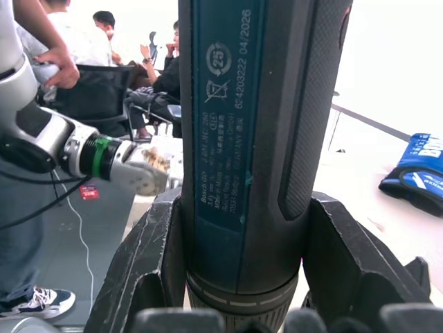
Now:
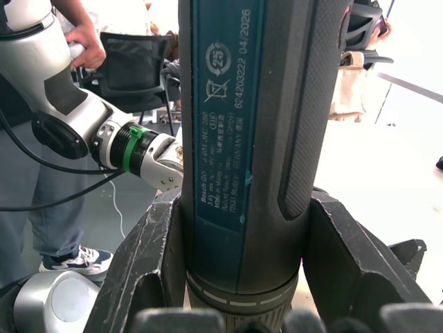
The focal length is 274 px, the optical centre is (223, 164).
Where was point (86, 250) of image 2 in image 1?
[42, 291]
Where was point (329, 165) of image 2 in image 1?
hidden
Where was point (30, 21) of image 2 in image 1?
[5, 67]
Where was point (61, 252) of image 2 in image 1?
[12, 296]
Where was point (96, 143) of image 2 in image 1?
moved
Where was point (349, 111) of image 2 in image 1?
hidden
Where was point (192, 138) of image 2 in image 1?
on the gripper
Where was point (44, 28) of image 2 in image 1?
[16, 71]
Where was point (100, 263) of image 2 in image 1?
[58, 305]
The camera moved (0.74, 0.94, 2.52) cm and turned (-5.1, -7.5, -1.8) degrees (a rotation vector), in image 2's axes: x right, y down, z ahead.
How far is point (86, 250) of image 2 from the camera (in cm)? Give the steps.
Match in image 1: (42, 291)
Lens distortion: small
Corrected for the turn = (42, 291) rotated by (5.1, 7.5, 1.8) degrees = (92, 250)
Parallax in x = 92 - 86 = 6 px, too small to triangulate
Depth by eye ~ 101.5 cm
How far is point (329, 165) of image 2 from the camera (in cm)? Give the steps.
Match in image 1: hidden, so can't triangulate
Depth by eye ~ 47.5 cm
